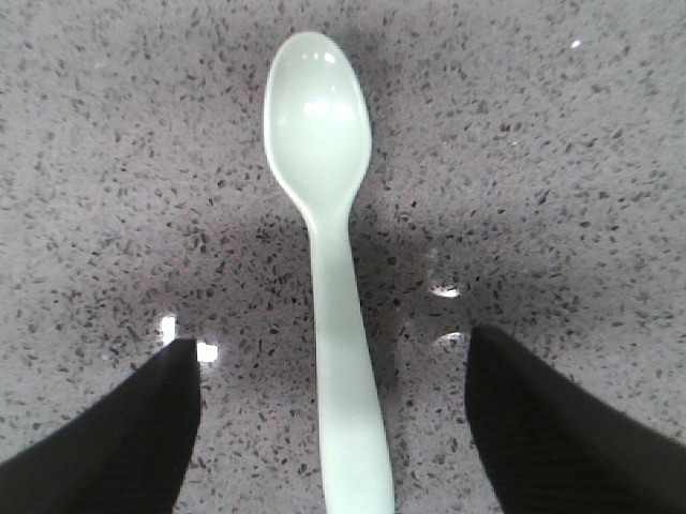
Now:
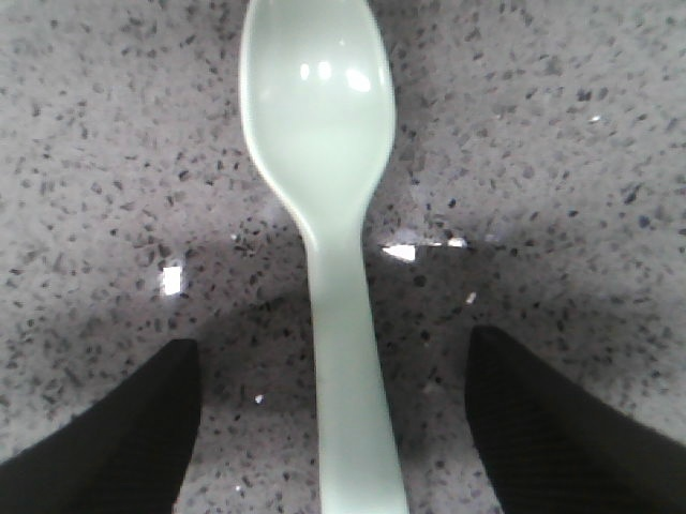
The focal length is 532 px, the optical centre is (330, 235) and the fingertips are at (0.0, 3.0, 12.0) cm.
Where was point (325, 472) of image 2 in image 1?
[323, 414]
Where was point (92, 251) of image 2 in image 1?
[153, 238]
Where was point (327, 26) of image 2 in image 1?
[323, 78]
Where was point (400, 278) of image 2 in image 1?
[377, 259]
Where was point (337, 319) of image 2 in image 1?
[331, 288]
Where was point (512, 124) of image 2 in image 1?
[455, 148]
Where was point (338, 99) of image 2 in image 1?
[331, 127]
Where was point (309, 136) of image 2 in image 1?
[310, 152]
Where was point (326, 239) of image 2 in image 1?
[323, 225]
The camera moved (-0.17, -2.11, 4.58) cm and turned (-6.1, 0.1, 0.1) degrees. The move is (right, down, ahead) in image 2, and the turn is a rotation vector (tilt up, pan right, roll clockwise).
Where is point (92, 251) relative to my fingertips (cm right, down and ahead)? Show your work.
Same point in image 1: (153, 238)
Lens distortion: small
Without the rotation = (153, 238) rotated by (6.1, -0.1, -0.1) degrees = (151, 181)
Disparity in y = 181 - 251 = -70 px
Pixels from centre = 181 - 235 = -54 px
Depth = (focal length * move down - pixels from centre * move ahead) / disparity = (532 * (-2.11) - (-54) * 4.58) / (-70) = (-1122.52 - (-247.32)) / (-70) = -875.2 / (-70) = 12.5 cm
Right of the camera = (x - centre x) * depth / focal length = (92 - 330) * 12.5 / 532 = -5.6 cm
Down from the camera = (y - centre y) * depth / focal length = (251 - 235) * 12.5 / 532 = 0.4 cm
From the fingertips = (right, down, depth) - fingertips = (-5.6, 0.4, 12.5) - (0.0, 3.0, 12.0) = (-5.6, -2.6, 0.5) cm
Between the fingers? no
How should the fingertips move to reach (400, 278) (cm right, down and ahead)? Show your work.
Same point in image 1: (377, 259)
Lens distortion: small
Without the rotation = (377, 259) rotated by (6.1, -0.1, -0.1) degrees = (376, 202)
Disparity in y = 202 - 278 = -76 px
Pixels from centre = 202 - 235 = -33 px
Depth = (focal length * move down - pixels from centre * move ahead) / disparity = (532 * (-2.11) - (-33) * 4.58) / (-76) = (-1122.52 - (-151.14)) / (-76) = -971.38 / (-76) = 12.8 cm
Right of the camera = (x - centre x) * depth / focal length = (400 - 330) * 12.8 / 532 = 1.7 cm
Down from the camera = (y - centre y) * depth / focal length = (278 - 235) * 12.8 / 532 = 1.0 cm
From the fingertips = (right, down, depth) - fingertips = (1.7, 1.0, 12.8) - (0.0, 3.0, 12.0) = (1.7, -2.0, 0.8) cm
Between the fingers? maybe
